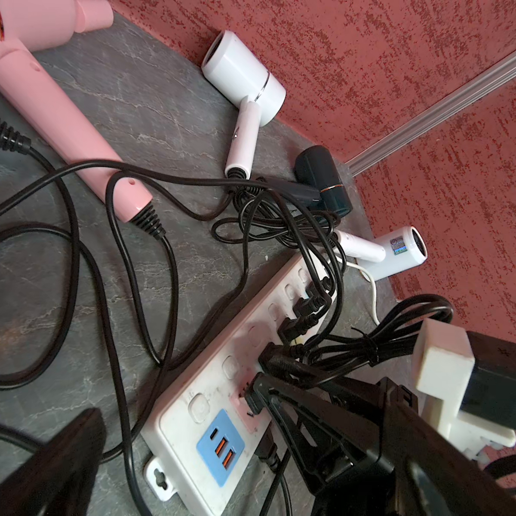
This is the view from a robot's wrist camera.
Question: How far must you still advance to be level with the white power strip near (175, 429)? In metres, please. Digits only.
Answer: 0.059

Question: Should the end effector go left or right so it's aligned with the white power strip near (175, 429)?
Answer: left

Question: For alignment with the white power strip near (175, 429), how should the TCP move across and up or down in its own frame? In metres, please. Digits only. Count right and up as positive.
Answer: (-0.046, -0.093)

